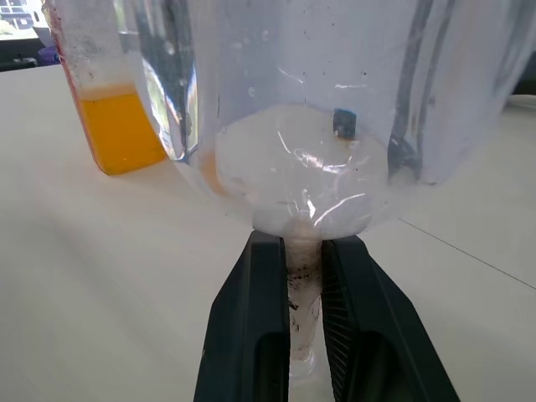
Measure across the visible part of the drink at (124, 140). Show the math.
Actual span ≈ 6.5 cm
Edges: (107, 88), (134, 169)
Apparent span = √((134 - 107)² + (169 - 88)²) = 85 px
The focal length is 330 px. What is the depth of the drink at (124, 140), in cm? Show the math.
Depth = focal length · actual span / apparent span = 330 · 6.5 / 85 = 25.2 cm
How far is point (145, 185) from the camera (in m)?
0.257
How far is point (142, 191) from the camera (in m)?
0.250
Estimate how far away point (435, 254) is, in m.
0.201
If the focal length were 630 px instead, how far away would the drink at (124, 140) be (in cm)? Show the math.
Depth = focal length · actual span / apparent span = 630 · 6.5 / 85 = 48.2 cm
